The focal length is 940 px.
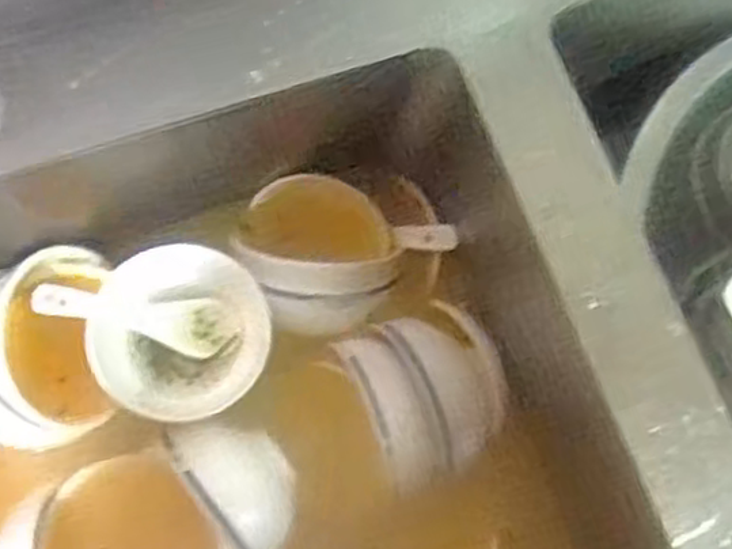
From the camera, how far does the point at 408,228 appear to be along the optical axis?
0.610 meters

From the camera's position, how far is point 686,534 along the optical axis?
1.436ft

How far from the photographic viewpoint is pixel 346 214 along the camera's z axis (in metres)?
0.612

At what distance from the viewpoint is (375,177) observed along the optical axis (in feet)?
2.007

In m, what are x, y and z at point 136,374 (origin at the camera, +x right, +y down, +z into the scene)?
(-0.142, 0.062, 0.572)

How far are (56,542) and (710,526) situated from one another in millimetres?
349

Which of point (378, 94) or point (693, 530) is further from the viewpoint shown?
point (378, 94)

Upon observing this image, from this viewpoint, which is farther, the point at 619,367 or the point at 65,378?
the point at 65,378

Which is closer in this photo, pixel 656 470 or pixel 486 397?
pixel 656 470

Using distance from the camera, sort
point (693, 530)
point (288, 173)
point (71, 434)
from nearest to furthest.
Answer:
point (693, 530) < point (71, 434) < point (288, 173)

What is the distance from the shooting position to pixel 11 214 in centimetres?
56.5

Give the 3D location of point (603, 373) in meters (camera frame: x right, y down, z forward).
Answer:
(0.112, 0.047, 0.455)

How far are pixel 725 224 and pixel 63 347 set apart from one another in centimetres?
43.3

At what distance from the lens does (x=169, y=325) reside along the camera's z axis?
1.965ft

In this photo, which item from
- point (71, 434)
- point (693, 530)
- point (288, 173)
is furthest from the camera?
point (288, 173)

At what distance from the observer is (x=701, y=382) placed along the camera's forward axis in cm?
45.8

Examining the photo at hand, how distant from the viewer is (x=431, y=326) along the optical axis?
59.2cm

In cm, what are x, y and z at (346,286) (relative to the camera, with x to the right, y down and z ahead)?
(-1.2, 0.7, 60.1)

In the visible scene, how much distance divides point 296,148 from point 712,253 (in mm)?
274

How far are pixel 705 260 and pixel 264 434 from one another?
0.301 m

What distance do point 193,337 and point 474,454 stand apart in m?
0.191

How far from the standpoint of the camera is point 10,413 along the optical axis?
0.532 m

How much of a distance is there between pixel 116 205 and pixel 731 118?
15.96 inches
